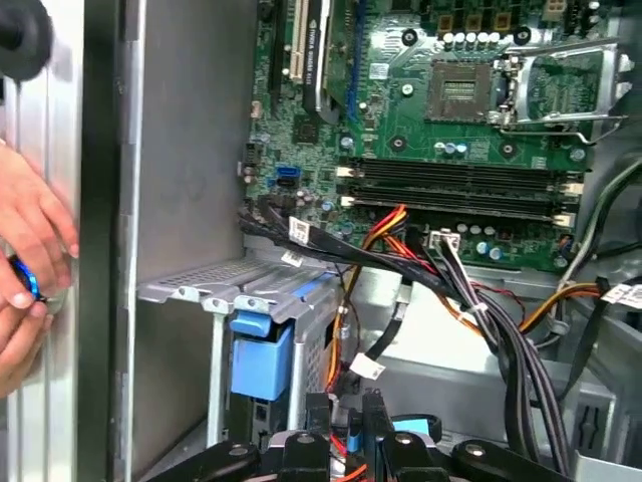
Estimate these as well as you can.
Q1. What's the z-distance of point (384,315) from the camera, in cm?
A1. 31.8 cm.

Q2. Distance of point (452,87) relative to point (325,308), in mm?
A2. Approximately 175 mm.

